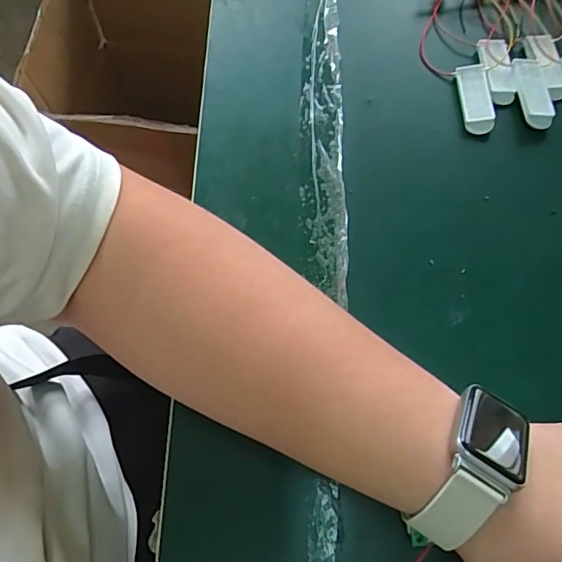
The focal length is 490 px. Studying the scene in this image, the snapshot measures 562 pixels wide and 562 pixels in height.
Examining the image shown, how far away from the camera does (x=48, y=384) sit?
36.4cm

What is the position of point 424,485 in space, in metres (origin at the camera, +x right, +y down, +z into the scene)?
(0.059, 0.085, 0.202)

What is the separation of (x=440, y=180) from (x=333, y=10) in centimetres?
17.5

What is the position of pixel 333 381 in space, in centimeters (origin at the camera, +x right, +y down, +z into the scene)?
(2.3, 4.4, 21.3)

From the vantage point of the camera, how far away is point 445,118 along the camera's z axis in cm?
36.4

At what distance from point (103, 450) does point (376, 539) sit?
21.2 centimetres

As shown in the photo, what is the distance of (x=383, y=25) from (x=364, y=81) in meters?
0.065

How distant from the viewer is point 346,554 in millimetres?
253

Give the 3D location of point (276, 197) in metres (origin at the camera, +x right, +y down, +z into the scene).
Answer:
(-0.003, -0.057, 0.334)

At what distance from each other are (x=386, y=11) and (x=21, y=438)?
41.2 centimetres

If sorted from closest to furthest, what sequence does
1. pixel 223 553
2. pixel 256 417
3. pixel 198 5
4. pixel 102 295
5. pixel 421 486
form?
pixel 421 486, pixel 256 417, pixel 102 295, pixel 223 553, pixel 198 5

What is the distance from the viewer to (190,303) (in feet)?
0.746

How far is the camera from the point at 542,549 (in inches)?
7.59

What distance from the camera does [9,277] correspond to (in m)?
0.219

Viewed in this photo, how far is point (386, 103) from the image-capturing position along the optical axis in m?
0.368

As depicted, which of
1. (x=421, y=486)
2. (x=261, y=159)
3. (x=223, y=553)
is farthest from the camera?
(x=261, y=159)

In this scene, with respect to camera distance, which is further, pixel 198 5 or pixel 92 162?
pixel 198 5

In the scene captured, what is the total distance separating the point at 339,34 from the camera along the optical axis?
0.390m

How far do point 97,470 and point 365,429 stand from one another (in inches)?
9.10

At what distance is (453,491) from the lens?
197 mm

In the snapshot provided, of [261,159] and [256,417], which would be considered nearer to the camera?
[256,417]

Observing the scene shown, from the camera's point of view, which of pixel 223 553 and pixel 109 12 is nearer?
pixel 223 553

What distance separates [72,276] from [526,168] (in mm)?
302
